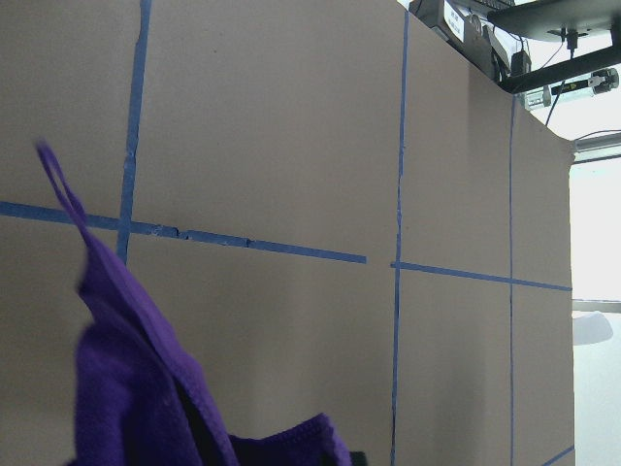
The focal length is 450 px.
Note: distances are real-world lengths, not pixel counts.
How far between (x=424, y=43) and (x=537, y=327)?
26.87 inches

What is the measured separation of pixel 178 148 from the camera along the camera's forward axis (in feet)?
1.362

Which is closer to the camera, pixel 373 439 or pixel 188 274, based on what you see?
pixel 188 274

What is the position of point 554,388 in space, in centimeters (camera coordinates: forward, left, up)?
(108.4, -58.6, -36.9)

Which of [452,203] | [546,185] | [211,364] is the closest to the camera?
[211,364]

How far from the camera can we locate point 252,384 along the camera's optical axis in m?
0.460

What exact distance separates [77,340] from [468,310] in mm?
643

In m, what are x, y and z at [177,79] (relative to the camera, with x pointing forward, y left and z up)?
(0.418, 0.124, 0.145)

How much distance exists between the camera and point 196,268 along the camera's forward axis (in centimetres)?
42.2

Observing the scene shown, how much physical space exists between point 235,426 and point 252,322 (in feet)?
0.332

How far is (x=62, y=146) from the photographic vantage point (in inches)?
13.64

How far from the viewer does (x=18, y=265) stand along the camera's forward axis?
32.1 cm

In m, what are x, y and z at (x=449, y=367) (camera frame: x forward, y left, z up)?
(0.738, -0.227, -0.216)

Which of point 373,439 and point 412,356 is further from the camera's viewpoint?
point 412,356

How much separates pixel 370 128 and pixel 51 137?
15.86 inches

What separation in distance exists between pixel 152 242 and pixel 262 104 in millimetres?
196

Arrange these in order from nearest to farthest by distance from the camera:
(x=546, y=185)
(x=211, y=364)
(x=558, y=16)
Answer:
(x=211, y=364) → (x=558, y=16) → (x=546, y=185)

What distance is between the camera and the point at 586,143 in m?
1.313

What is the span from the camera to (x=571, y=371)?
118.0 centimetres

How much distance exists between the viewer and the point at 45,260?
333 mm

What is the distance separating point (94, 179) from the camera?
0.362 m

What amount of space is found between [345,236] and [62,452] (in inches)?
14.54

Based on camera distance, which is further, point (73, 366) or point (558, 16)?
point (558, 16)
